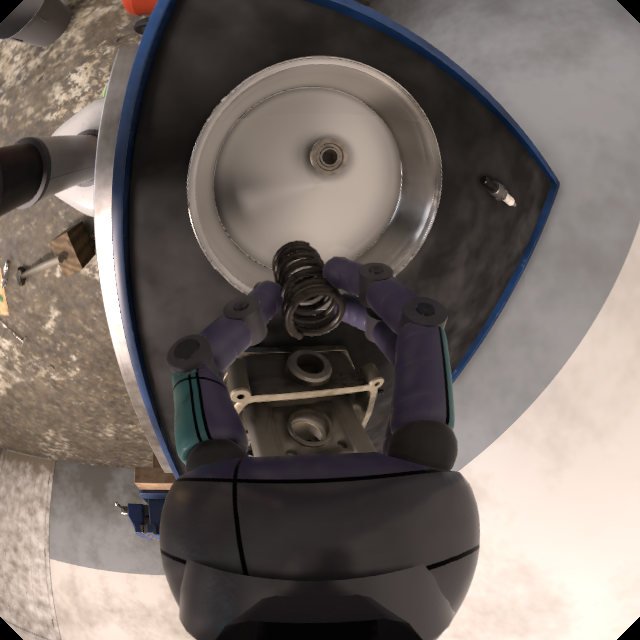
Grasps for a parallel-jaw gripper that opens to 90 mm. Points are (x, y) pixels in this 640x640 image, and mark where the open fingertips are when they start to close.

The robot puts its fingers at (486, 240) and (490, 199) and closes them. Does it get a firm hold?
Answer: No

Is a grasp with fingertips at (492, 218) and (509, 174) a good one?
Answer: Yes

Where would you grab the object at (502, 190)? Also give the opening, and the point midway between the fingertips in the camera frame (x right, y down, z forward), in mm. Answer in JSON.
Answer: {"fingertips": [[490, 207], [502, 176]], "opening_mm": 38, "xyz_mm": [182, -132, 205]}

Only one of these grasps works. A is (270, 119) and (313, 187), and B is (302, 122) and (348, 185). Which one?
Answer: B

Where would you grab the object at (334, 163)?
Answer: [[319, 191], [329, 122]]

